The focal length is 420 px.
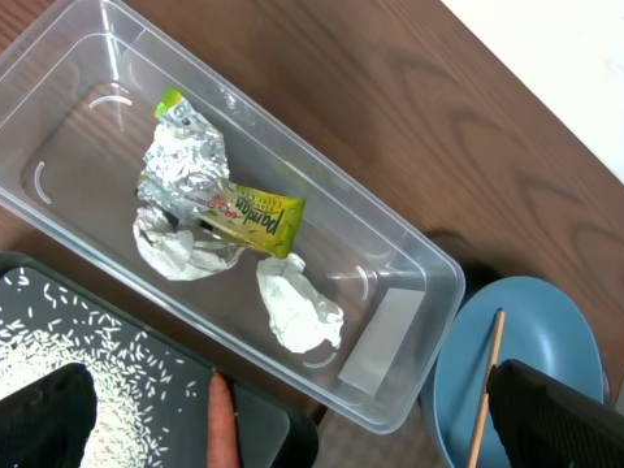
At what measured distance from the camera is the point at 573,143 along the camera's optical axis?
0.522m

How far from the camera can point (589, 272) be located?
51.1 cm

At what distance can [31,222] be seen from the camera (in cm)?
21.7

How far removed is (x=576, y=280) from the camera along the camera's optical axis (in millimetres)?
501

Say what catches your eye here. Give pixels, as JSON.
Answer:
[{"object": "clear tub", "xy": [391, 324]}]

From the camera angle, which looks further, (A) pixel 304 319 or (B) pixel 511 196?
(B) pixel 511 196

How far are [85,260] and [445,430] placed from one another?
35.5cm

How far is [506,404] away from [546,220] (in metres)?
0.461

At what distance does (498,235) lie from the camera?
462 mm

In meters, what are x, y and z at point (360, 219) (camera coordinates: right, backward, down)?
(0.036, -0.325, -0.011)

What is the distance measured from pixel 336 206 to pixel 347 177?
39 mm

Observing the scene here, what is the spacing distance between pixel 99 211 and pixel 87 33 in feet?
0.409

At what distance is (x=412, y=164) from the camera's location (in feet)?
1.407

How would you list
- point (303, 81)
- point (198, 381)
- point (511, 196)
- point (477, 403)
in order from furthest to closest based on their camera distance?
point (511, 196)
point (477, 403)
point (303, 81)
point (198, 381)

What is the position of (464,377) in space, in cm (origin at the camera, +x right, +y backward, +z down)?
(15.0, -42.3, 14.2)

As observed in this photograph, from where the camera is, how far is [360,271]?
392 millimetres

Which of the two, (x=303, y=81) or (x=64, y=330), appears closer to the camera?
(x=64, y=330)

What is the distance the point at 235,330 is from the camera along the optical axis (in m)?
0.341
